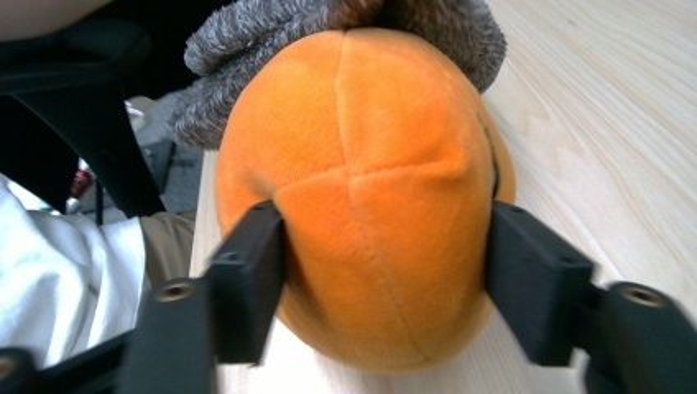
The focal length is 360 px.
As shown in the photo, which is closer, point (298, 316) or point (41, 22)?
point (298, 316)

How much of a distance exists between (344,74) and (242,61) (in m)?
0.082

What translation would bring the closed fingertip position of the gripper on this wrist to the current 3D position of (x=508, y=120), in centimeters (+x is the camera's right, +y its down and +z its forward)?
(10.8, -6.2, 14.6)

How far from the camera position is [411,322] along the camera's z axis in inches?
3.39

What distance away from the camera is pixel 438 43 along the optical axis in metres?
0.141

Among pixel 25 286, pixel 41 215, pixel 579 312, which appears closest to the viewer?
pixel 579 312

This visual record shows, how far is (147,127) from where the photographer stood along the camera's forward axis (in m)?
1.565

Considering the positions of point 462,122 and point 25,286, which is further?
point 25,286

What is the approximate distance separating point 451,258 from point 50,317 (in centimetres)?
30.0

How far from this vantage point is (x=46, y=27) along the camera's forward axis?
34.1cm

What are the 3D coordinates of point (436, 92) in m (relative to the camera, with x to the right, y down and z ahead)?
(0.021, -0.025, 0.086)

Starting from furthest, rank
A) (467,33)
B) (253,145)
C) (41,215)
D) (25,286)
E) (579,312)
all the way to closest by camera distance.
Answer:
(41,215), (25,286), (467,33), (253,145), (579,312)

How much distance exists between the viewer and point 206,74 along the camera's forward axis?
16.8 cm

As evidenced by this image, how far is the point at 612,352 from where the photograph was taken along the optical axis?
0.197 ft

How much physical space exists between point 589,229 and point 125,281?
1.119 ft

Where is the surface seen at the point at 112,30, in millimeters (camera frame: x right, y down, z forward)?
(-238, -168, 357)

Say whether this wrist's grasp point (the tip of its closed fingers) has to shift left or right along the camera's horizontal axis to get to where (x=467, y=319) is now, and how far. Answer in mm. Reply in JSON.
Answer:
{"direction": "right", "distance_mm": 22}

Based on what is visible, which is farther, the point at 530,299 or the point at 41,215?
the point at 41,215

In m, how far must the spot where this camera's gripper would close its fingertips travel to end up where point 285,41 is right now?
0.075

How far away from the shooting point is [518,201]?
0.213 meters

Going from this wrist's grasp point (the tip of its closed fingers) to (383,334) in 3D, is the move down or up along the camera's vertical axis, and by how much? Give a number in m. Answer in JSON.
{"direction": "down", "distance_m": 0.027}

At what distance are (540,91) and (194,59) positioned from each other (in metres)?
0.245

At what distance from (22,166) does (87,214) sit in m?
0.339

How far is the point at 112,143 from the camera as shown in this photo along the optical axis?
1.419 ft

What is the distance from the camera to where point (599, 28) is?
31.2cm

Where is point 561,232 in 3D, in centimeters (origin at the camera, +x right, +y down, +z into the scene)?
(11.7, 1.9, 19.6)

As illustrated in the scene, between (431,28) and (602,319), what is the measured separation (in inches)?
4.47
